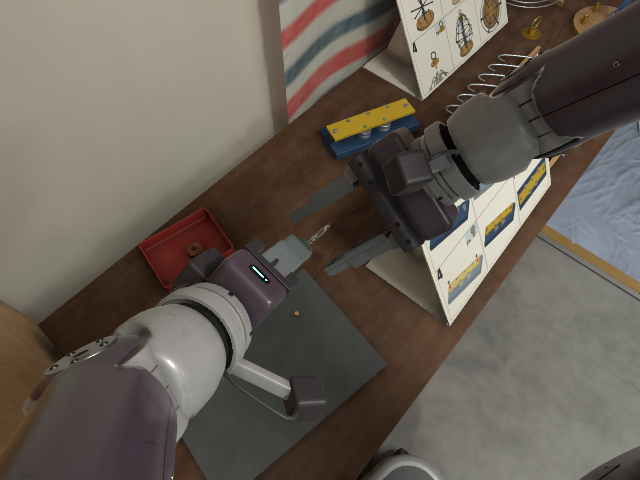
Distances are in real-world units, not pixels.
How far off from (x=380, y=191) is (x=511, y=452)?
1401 millimetres

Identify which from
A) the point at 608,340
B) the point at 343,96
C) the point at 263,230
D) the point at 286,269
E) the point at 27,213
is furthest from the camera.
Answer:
the point at 608,340

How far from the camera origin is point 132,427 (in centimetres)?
16.0

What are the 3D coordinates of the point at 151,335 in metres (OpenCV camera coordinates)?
(-0.094, 0.053, 0.245)

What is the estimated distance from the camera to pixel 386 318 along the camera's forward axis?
2.668 feet

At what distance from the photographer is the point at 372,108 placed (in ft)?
3.552

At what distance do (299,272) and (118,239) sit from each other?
0.432m

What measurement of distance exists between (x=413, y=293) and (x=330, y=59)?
64.4 cm

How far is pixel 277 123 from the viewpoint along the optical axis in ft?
3.878

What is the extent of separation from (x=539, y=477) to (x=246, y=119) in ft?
4.602

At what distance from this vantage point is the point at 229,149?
1.089m

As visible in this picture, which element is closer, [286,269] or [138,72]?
[286,269]

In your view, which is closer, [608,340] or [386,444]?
[386,444]

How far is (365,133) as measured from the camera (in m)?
0.988

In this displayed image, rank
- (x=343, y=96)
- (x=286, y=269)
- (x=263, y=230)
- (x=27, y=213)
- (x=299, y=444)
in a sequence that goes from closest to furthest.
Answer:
(x=286, y=269), (x=299, y=444), (x=27, y=213), (x=263, y=230), (x=343, y=96)

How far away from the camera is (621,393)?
4.966ft

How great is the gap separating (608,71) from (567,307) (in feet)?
5.454

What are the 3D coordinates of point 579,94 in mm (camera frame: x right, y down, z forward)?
(158, -89, 267)

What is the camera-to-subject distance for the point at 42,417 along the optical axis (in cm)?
16.1

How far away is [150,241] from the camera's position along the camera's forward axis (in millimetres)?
871

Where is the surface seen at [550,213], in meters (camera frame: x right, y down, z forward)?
(0.490, -0.056, 0.929)

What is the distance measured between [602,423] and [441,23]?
137.5cm
